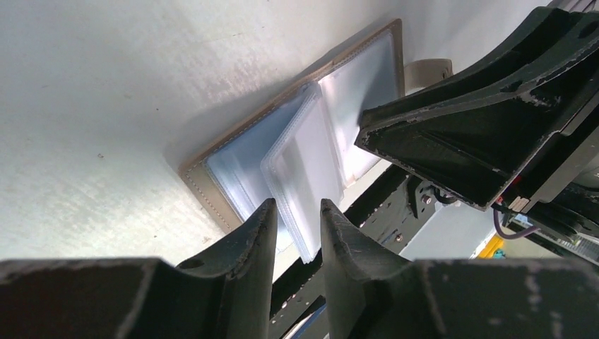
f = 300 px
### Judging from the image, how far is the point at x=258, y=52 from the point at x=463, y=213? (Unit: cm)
Somewhere around 46.6 centimeters.

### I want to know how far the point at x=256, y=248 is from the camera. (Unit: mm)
Depth: 87 millimeters.

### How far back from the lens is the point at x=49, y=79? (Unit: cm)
The depth is 10.1 centimeters.

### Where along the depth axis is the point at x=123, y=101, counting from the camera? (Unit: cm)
Roughly 11.7 centimeters.

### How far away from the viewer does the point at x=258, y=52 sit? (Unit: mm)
I'd say 144 millimeters.

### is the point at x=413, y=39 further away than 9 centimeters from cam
yes

